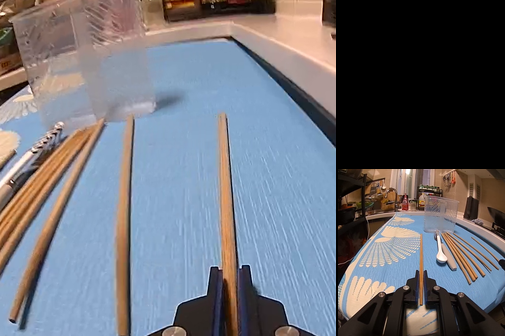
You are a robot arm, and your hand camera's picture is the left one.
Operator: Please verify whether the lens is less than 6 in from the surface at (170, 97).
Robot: No
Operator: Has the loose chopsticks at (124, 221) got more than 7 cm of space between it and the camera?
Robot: Yes
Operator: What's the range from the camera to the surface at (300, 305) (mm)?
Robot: 108 mm
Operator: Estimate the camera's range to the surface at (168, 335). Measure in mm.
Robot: 73 mm
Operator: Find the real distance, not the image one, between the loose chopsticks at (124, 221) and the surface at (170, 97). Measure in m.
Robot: 0.227 m
